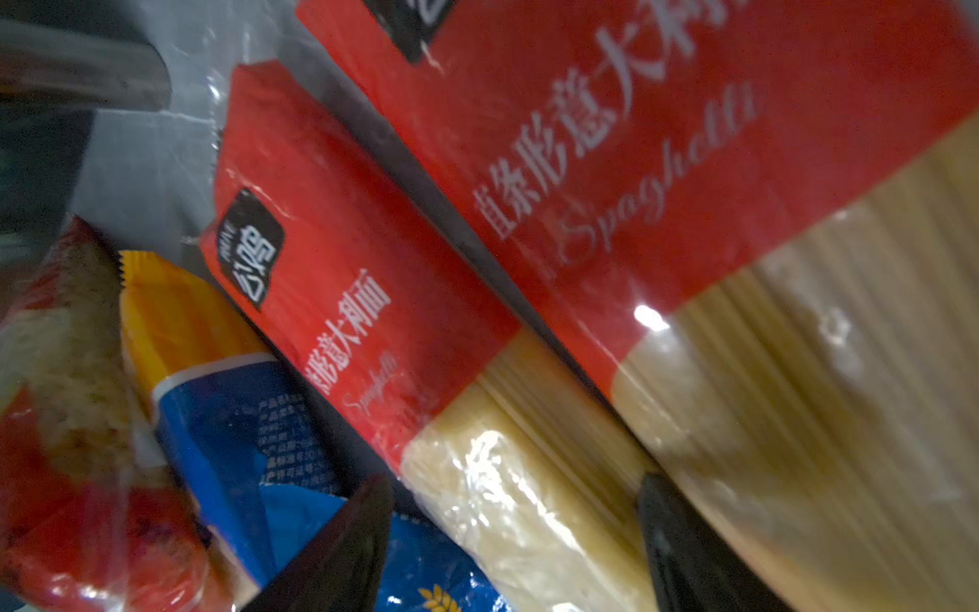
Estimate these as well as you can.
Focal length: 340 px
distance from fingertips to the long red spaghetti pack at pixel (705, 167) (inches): 3.4
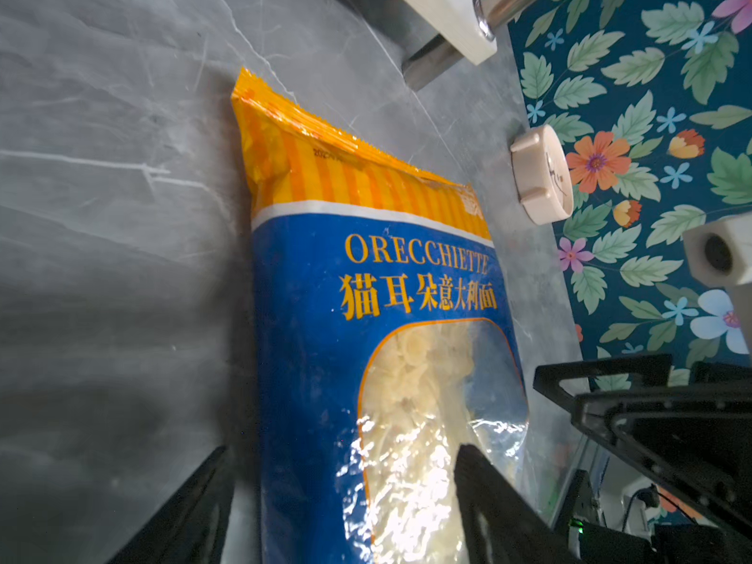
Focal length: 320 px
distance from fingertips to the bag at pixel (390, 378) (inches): 1.5
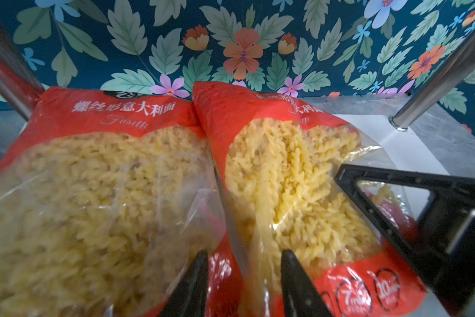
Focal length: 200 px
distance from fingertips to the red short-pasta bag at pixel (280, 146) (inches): 2.9
